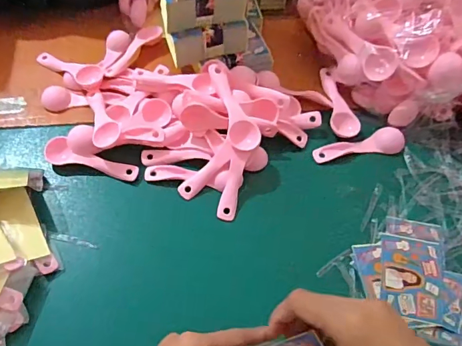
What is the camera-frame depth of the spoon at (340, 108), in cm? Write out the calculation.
Edge pixels: (320, 72), (358, 134)
True size across the line of sight ≈ 9.4 cm
Size in the image = √((358 - 320)² + (134 - 72)²) = 73 px
Focal length ≈ 420 px
Depth = focal length × true size / size in the image = 420 × 9.4 / 73 = 54.1 cm
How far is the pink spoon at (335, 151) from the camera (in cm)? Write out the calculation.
Edge pixels: (312, 152), (405, 140)
True size across the line of sight ≈ 11.4 cm
Size in the image = √((405 - 312)² + (152 - 140)²) = 94 px
Depth = focal length × true size / size in the image = 420 × 11.4 / 94 = 50.9 cm
